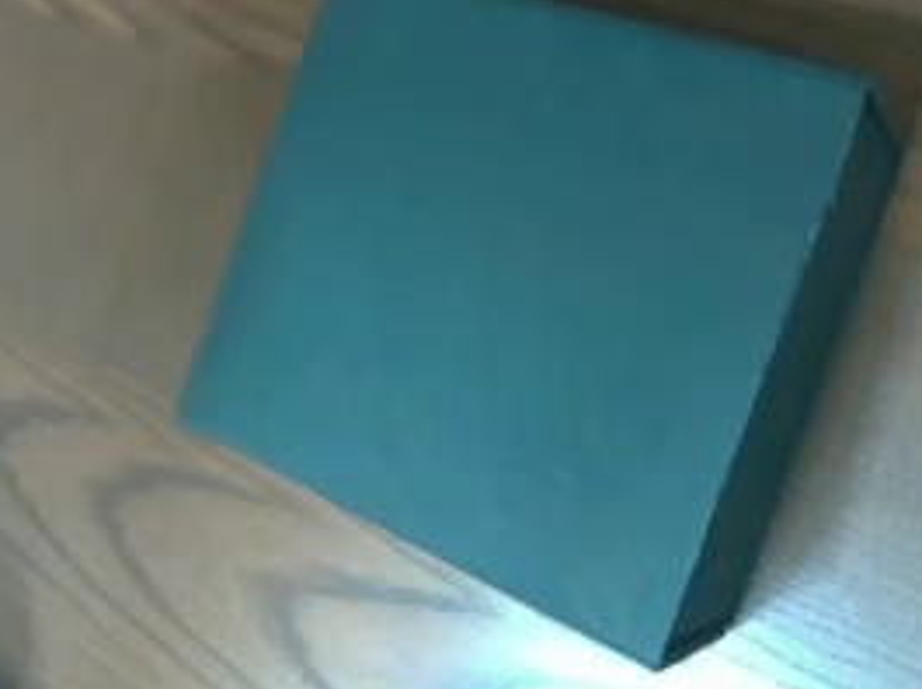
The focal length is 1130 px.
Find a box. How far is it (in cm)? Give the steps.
Pixel: (561, 227)
Opposite edges: (441, 556), (632, 25)
Size in the image = √((632 − 441)² + (556 − 25)²) = 564 px
Physical size ≈ 17.9 cm
Distance = focal length × physical size / size in the image = 1130 × 17.9 / 564 = 35.9 cm
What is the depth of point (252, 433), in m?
0.402
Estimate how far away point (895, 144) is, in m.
0.377
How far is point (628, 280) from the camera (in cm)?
34.6
